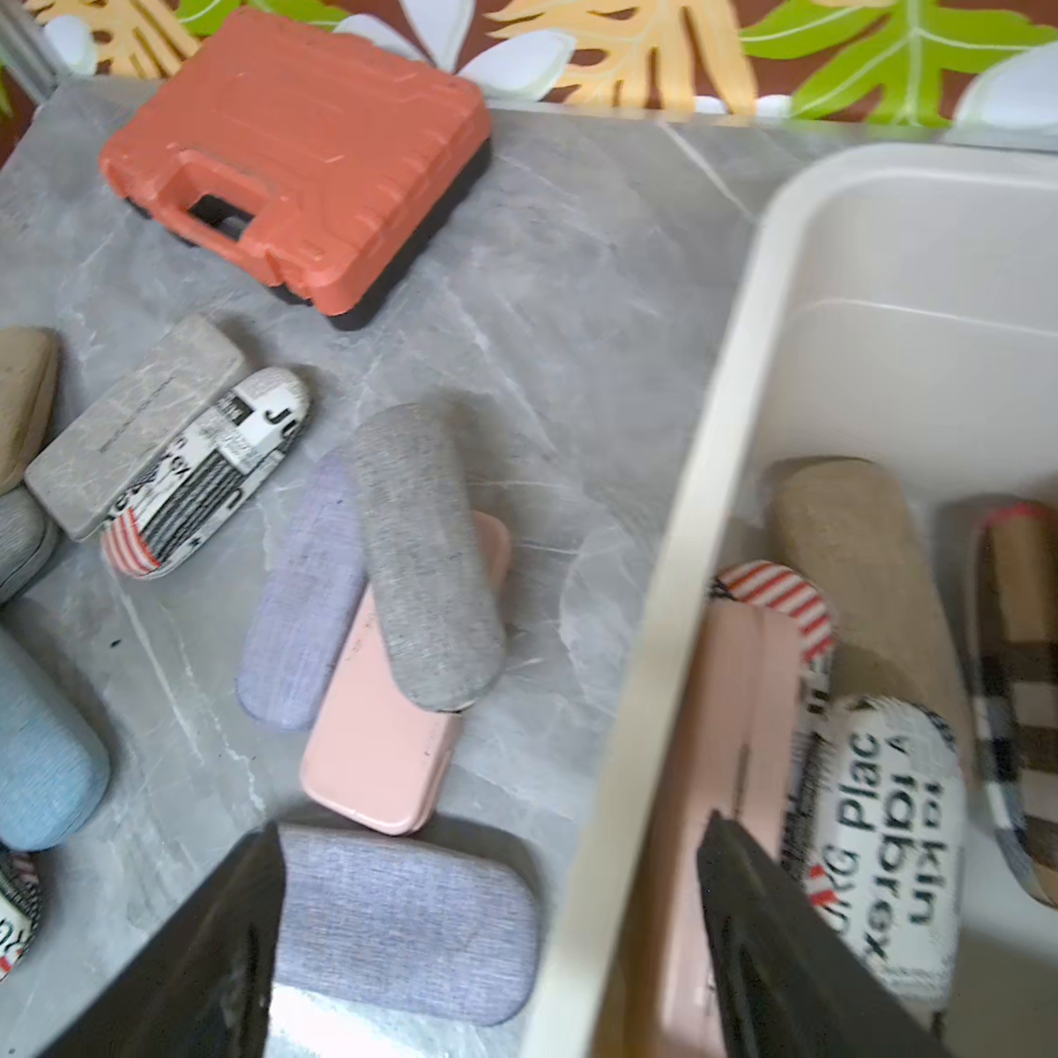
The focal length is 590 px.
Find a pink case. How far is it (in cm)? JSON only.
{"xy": [380, 747], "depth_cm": 30.3}
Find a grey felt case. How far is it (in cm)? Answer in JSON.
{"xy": [103, 450], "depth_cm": 39.9}
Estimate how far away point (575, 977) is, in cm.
13.5
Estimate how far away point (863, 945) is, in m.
0.217
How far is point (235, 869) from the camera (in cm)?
8.4
